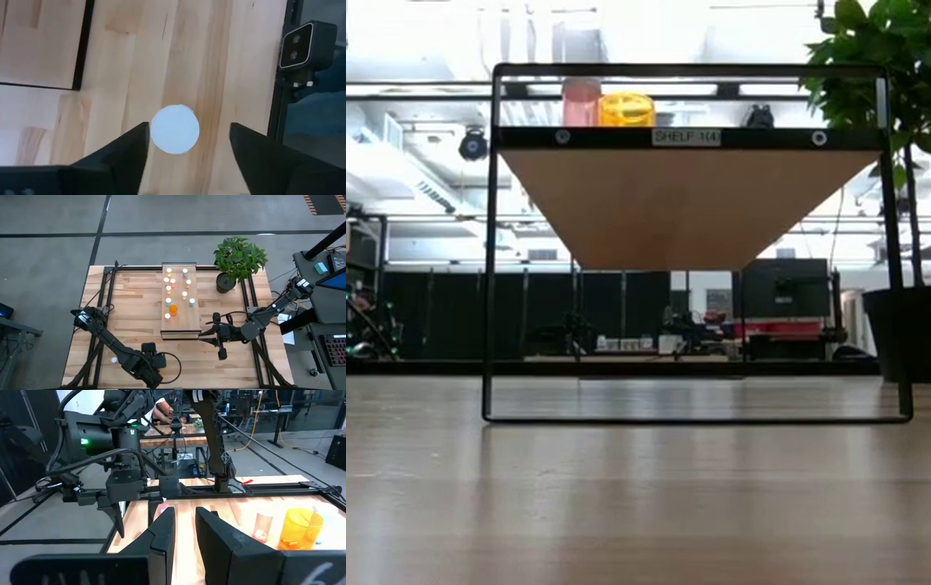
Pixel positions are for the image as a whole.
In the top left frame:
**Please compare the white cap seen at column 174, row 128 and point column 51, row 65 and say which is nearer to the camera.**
The white cap seen at column 174, row 128.

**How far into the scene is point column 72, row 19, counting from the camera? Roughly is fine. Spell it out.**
Twenty-three centimetres.

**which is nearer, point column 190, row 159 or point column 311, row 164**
Point column 311, row 164.

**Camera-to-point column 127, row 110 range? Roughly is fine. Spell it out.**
Twenty-three centimetres.

